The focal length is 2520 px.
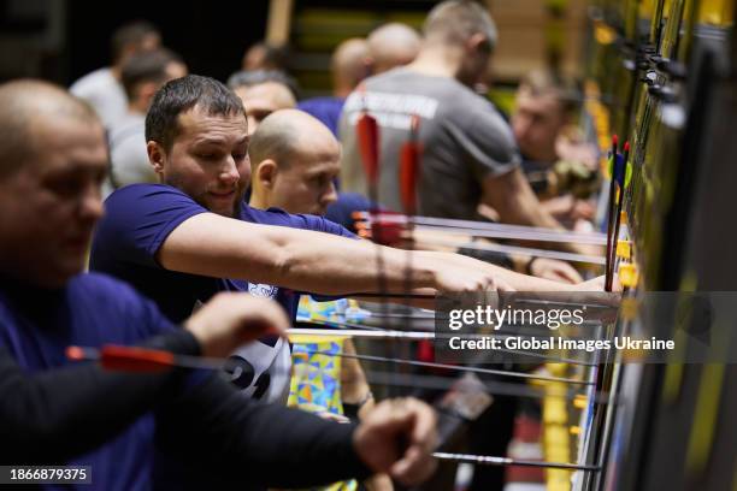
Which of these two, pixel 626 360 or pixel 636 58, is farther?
pixel 636 58

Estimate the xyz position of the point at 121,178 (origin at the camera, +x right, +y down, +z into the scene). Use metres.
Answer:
(-1.00, -0.27, 10.17)

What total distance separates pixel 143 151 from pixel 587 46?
25.7ft

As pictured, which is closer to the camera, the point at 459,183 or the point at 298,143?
the point at 298,143

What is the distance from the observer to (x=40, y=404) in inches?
133

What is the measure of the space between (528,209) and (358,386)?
2.43m

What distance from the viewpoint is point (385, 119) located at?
9.78m

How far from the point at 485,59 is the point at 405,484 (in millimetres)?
6676

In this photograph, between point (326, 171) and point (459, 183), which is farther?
point (459, 183)

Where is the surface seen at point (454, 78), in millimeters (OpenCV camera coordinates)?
(344, -667, 10089)

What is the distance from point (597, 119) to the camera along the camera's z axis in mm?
12114

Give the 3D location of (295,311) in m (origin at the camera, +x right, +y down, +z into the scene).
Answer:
(-0.18, 0.16, 6.24)

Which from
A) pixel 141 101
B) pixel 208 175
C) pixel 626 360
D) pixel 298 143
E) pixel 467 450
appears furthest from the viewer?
pixel 141 101

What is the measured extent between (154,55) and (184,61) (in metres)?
7.94

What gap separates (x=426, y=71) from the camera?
392 inches

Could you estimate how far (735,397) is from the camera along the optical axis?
401 cm

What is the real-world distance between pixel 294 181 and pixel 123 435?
3.21m

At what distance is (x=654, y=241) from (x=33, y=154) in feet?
3.72

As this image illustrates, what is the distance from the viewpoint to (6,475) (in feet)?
11.7

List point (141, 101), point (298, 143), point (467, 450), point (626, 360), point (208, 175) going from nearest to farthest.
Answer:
point (626, 360)
point (208, 175)
point (298, 143)
point (467, 450)
point (141, 101)

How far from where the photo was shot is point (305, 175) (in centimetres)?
712

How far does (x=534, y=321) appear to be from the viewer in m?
5.10

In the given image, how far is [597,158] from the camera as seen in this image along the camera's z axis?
11532 mm
